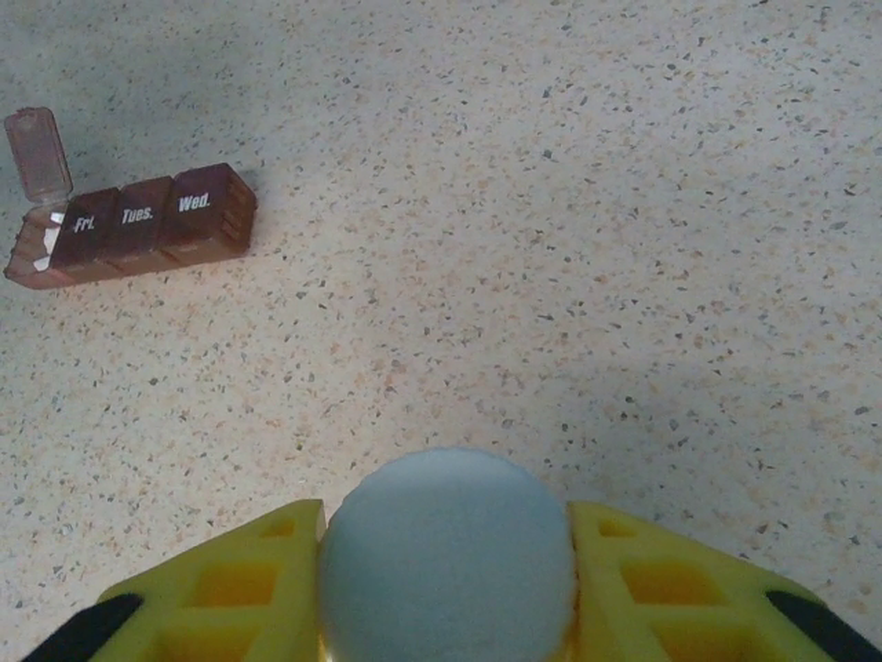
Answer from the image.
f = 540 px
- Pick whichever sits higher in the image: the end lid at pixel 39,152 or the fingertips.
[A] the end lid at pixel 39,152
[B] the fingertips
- [A] the end lid at pixel 39,152
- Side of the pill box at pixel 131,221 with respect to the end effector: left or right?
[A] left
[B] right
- [A] left
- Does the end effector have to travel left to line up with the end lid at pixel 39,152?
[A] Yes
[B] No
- [A] Yes
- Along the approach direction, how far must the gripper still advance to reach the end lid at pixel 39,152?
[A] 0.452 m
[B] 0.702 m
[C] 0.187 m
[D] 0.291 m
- [C] 0.187 m
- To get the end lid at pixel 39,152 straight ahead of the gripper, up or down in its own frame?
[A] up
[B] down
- [A] up
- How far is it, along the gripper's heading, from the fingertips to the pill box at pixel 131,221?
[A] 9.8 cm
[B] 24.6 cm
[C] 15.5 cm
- [C] 15.5 cm
